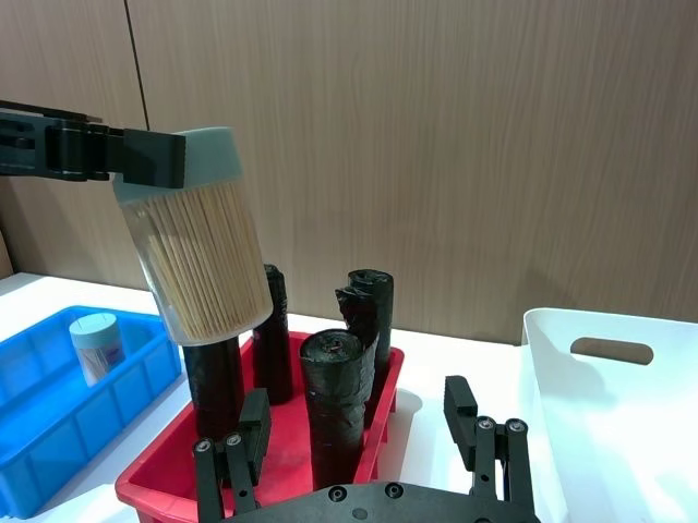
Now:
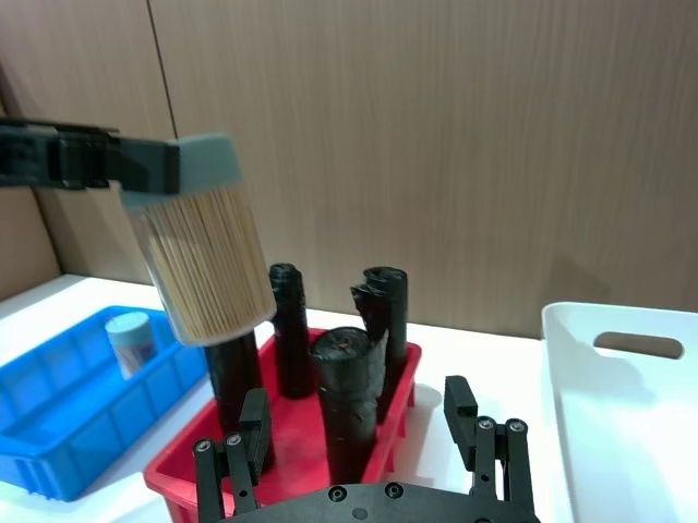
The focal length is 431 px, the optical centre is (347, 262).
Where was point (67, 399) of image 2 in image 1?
[22, 406]
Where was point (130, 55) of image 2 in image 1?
[102, 43]
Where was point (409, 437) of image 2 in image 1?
[391, 443]
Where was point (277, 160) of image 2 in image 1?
[256, 160]
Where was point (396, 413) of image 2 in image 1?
[382, 418]
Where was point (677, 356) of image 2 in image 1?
[645, 362]
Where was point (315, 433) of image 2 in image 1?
[295, 439]
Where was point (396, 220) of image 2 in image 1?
[376, 224]
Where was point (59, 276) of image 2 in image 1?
[12, 274]
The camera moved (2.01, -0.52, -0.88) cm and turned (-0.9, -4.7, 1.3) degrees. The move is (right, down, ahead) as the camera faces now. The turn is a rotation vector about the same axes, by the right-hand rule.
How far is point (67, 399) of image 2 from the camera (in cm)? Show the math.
Match in image 1: (22, 406)
Lens distortion: small
With the camera's turn undone = (22, 406) rotated by (0.9, 4.7, -1.3) degrees = (79, 397)
Shift in x = 79 − 67 = 12 px
Pixels from centre = 79 − 347 = -268 px
Depth = (focal length × move right − pixels from centre × move ahead) / shift = (431 × 2.01 − (-268) × (-0.88)) / 12 = (866.31 − 235.84) / 12 = 630.47 / 12 = 52.5 cm
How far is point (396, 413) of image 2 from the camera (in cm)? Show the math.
Match in image 1: (382, 418)
Lens distortion: small
With the camera's turn undone = (382, 418) rotated by (0.9, 4.7, -1.3) degrees = (421, 411)
Shift in x = 421 − 396 = 25 px
Pixels from centre = 421 − 347 = 74 px
Depth = (focal length × move right − pixels from centre × move ahead) / shift = (431 × 2.01 − 74 × (-0.88)) / 25 = (866.31 − (-65.12)) / 25 = 931.43 / 25 = 37.3 cm
